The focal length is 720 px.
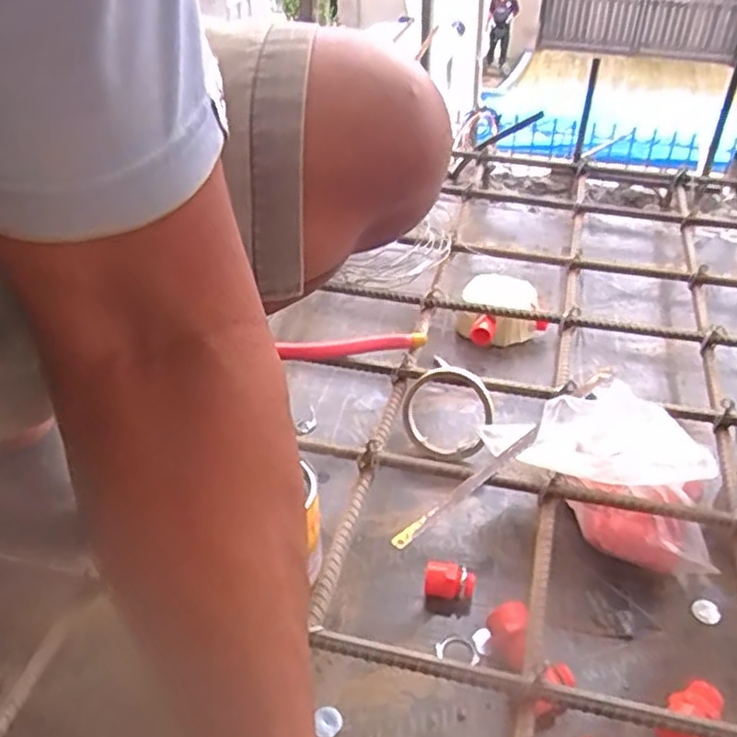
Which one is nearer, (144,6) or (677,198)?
(144,6)

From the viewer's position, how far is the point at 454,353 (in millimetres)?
877

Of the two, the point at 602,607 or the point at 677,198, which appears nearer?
the point at 602,607

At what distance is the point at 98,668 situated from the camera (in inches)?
21.84

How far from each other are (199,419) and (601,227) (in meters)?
1.012

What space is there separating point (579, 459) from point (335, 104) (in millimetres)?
384

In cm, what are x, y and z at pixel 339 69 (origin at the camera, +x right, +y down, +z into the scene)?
(-1.5, -15.9, 38.0)

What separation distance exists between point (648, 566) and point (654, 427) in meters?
0.128

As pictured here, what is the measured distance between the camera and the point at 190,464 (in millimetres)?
272

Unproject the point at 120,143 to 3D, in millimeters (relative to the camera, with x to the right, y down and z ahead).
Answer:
(-74, -68, 218)

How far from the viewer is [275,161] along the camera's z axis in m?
0.381

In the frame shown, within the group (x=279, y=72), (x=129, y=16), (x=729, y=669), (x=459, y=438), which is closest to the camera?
(x=129, y=16)

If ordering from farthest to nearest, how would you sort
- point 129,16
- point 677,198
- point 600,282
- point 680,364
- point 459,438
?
point 677,198
point 600,282
point 680,364
point 459,438
point 129,16

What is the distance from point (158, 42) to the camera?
0.218m

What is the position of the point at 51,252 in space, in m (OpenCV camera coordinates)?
(-0.104, -0.038, 0.238)

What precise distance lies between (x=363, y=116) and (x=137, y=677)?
440mm

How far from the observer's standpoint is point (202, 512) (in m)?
0.275

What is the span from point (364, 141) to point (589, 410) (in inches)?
12.82

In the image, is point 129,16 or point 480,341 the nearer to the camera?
point 129,16

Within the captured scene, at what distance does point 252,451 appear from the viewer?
27.6 centimetres

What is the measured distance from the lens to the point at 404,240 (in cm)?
92.5

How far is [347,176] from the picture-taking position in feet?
1.306
